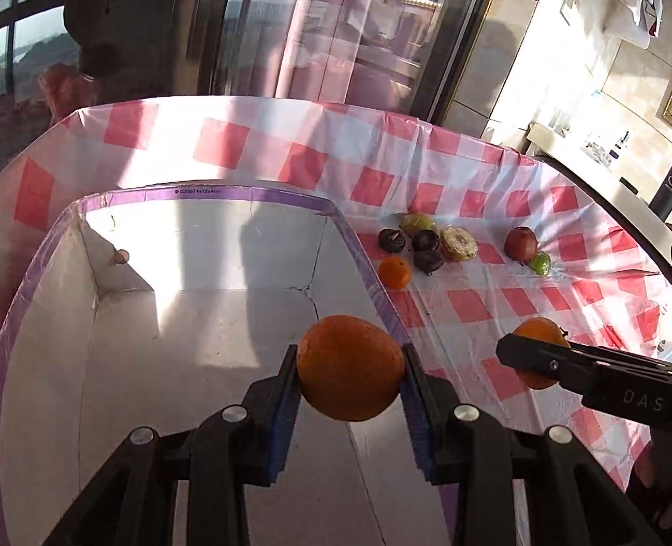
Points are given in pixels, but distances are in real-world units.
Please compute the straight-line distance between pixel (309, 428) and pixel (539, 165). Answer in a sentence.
A straight line from pixel (309, 428) to pixel (539, 165) would be 61.1 cm long.
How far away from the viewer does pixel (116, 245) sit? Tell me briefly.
By my estimate, pixel (116, 245) is 25.1 cm from the camera.
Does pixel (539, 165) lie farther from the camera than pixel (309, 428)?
yes
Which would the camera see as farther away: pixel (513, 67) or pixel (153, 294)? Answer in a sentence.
Comparing pixel (153, 294) and pixel (513, 67), the more distant object is pixel (513, 67).
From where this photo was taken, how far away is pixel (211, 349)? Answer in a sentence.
In this image, the depth of pixel (211, 349) is roughly 27.5 cm.
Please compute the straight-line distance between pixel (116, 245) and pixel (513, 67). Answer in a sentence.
The direct distance between pixel (116, 245) and pixel (513, 67) works out to 70.9 cm.
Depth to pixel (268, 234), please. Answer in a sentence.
In this image, the depth of pixel (268, 234) is roughly 29.3 cm.
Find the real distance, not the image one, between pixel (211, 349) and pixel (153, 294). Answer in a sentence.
The actual distance between pixel (211, 349) and pixel (153, 294) is close to 9.2 cm.
